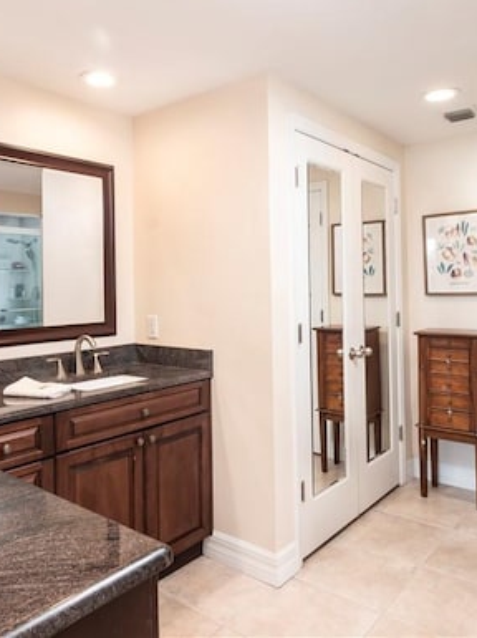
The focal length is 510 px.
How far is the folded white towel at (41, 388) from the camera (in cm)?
210.5
